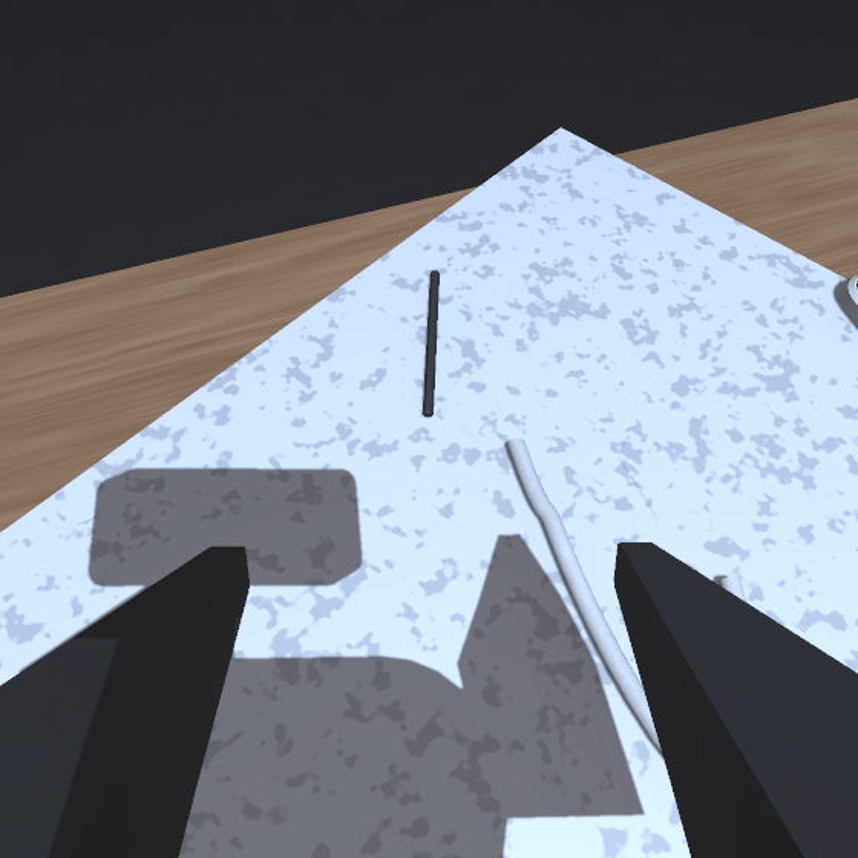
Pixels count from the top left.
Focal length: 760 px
[request] How far does the hand have to reach forward to get level with the driver bit? Tell me briefly.
[reply] Estimated 113 mm.
[request] left/right distance from the fingertips to the point at column 181, row 498
Tell me briefly.
[reply] 68 mm left or so.
[request] distance camera the point at column 173, row 514
Tell me briefly.
[reply] Its depth is about 204 mm.
[request] How far left/right must the TCP travel to sit in line with the point at column 173, row 514? Tell me briefly.
[reply] Looks like 69 mm left.
[request] Which direction, left or right, aligns the end effector with the point at column 132, row 500? Tell me briefly.
[reply] Left.
